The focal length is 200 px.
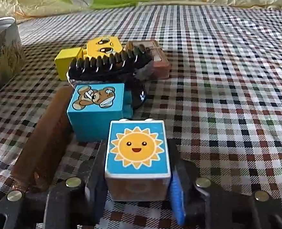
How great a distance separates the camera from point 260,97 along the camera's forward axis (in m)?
0.17

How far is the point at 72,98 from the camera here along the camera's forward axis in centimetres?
13.6

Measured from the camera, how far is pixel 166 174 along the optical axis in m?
0.09

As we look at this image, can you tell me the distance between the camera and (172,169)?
9.3cm

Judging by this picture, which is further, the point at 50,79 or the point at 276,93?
the point at 50,79

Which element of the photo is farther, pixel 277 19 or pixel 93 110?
pixel 277 19

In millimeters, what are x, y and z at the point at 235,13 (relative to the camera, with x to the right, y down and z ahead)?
(225, -230, 380)

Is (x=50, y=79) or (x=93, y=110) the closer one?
(x=93, y=110)

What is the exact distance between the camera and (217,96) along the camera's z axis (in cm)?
17.6

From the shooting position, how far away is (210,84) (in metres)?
0.19

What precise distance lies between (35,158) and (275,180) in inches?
6.08

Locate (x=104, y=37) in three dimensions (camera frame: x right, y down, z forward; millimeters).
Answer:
(-43, -91, 221)

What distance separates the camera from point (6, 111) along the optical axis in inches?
7.01

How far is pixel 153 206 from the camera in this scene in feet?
0.35

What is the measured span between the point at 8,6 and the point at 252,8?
711 millimetres

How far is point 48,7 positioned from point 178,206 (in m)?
0.59

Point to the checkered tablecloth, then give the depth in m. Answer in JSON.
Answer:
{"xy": [247, 80], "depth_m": 0.191}

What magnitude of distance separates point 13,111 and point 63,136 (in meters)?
0.09
